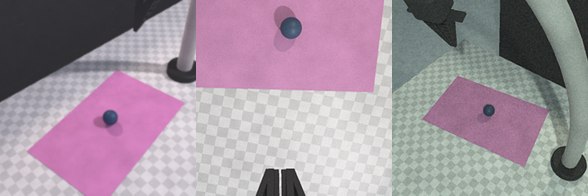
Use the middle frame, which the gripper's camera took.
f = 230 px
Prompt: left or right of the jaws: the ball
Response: right

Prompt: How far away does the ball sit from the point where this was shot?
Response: ~36.0cm

